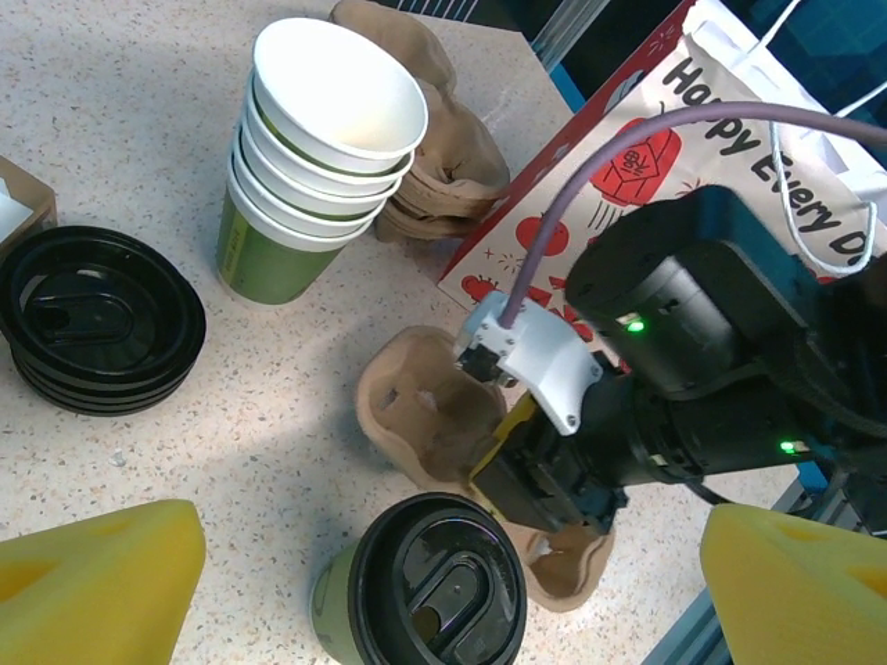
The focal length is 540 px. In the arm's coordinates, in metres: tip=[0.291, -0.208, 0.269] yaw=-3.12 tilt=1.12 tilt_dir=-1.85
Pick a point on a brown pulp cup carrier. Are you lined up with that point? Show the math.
Brown pulp cup carrier: at (433, 419)
Where the gripper would land if lowered vertically: (199, 621)
Offset right in the picture ≈ 0.122 m
Offset up in the picture ≈ 0.131 m
Picture right, in the arm's axes = (cos(yaw), sin(yaw)) = (cos(-3.12), sin(-3.12)) = (-1.000, -0.022)
Picture up, in the arm's axes = (-sin(yaw), cos(yaw)) = (0.022, -1.000)
Move = offset right * picture right + offset up * picture up = 0.122 * (-1.000, -0.022) + 0.131 * (0.022, -1.000) = (-0.119, -0.134) m
Goal = tip + move = (0.291, -0.208) + (-0.119, -0.134) = (0.172, -0.342) m
Distance to move = sqrt((-0.119)^2 + (-0.134)^2) = 0.179 m
Lined up (within 0.02 m)? 0.179 >= 0.02, so no
